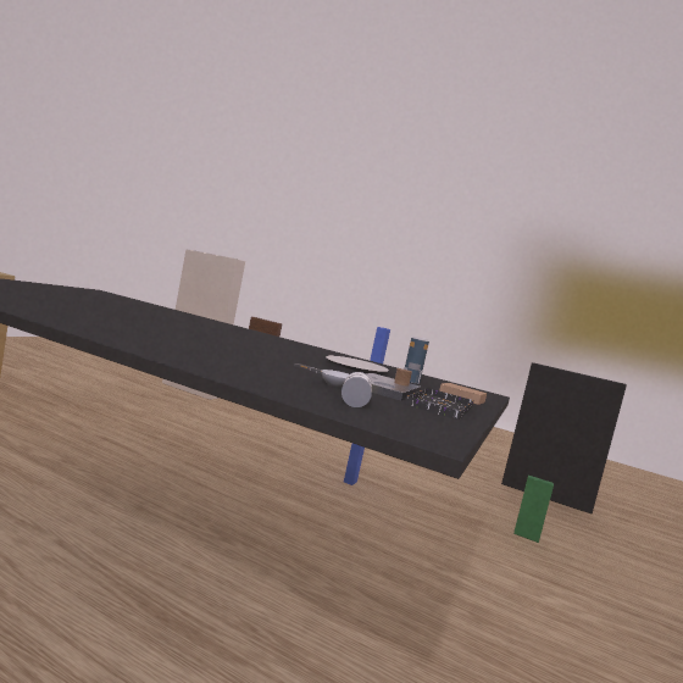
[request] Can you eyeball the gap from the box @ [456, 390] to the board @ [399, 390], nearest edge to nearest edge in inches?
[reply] 4
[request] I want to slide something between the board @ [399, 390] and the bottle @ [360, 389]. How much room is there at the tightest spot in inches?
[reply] 3
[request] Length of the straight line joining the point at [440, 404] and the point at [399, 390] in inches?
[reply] 4
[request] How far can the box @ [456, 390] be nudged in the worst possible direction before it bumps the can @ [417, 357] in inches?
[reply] 3
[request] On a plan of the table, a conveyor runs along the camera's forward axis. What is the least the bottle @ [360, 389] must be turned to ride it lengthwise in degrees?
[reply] 3
